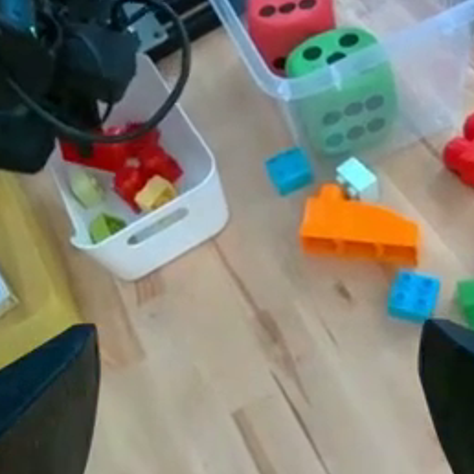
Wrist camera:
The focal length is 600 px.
Planning a pinch grasp on the small blue block @ column 412, row 300: how wide is it?

roughly 3.5 centimetres

Between the red block @ column 473, row 155 and the small blue block @ column 412, row 300, what's the distance?

roughly 13.5 centimetres

